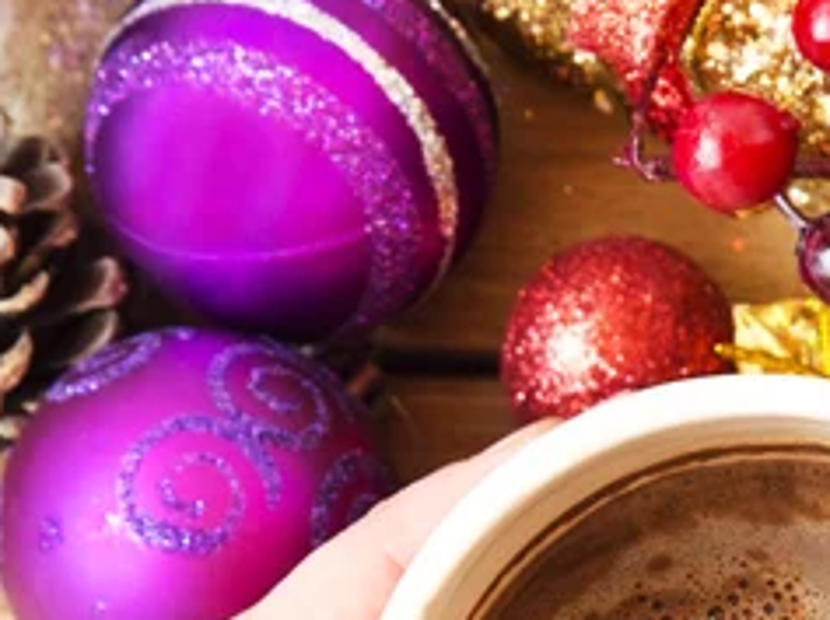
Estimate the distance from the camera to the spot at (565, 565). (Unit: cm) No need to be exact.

39

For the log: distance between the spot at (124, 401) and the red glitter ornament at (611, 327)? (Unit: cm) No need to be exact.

6

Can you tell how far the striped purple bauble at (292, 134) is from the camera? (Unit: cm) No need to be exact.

41

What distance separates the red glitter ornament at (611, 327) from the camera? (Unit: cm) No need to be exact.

42

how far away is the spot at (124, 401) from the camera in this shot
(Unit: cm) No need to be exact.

42

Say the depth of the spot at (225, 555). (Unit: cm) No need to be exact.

42

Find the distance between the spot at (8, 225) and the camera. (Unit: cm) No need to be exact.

43

